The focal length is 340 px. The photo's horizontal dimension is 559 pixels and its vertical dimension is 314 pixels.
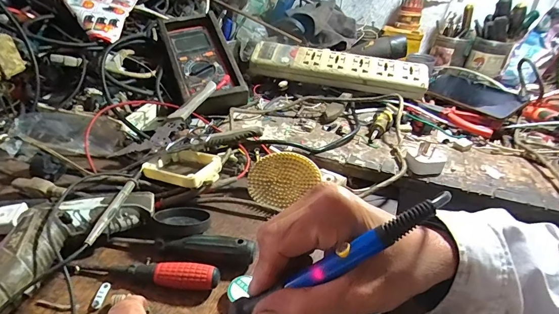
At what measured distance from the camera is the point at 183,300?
309mm

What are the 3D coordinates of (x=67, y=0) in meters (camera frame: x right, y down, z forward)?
(-0.362, -0.268, 0.584)

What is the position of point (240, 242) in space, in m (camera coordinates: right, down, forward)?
(-0.038, 0.085, 0.340)

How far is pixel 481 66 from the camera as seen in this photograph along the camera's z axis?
0.821 metres

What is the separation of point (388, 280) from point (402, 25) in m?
0.885

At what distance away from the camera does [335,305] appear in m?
0.197

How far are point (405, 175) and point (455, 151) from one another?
13.3 centimetres

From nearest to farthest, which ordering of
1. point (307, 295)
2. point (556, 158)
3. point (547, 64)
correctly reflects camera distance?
point (307, 295)
point (556, 158)
point (547, 64)

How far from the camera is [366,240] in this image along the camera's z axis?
19.9 cm

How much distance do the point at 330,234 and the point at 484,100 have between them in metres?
0.596

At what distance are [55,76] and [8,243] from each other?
0.358 m

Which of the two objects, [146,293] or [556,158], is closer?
[146,293]

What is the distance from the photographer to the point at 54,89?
55.7 cm

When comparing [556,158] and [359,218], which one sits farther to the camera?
[556,158]

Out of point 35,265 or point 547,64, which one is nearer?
point 35,265

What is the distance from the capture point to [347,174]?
49.1cm

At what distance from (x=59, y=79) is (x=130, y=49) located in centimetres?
13.5

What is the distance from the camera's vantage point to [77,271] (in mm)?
321

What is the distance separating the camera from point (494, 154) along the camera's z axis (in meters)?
0.538

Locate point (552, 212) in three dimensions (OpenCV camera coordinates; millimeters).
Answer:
(338, 69, 424)

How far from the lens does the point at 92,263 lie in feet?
1.091

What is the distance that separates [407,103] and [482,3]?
473 millimetres

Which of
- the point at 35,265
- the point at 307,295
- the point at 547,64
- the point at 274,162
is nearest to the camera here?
the point at 307,295
